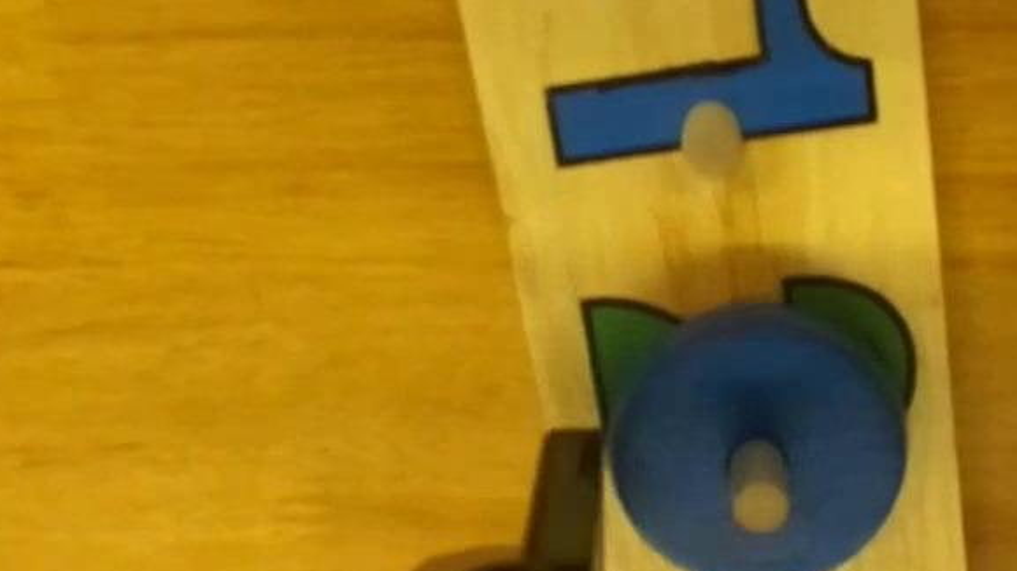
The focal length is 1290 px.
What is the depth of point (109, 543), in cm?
19.4
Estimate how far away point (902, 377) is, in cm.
17.6
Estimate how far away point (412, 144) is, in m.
0.170
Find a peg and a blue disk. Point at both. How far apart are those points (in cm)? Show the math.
Peg: pixel (760, 489), depth ~ 15.6 cm
Blue disk: pixel (689, 459), depth ~ 16.2 cm
Offset in the image plane ~ 0.9 cm
Depth offset = 16.2 - 15.6 = 0.6 cm
Total distance = sqrt(offset in the image plane**2 + depth offset**2) = sqrt(0.9**2 + 0.6**2) = 1.1 cm
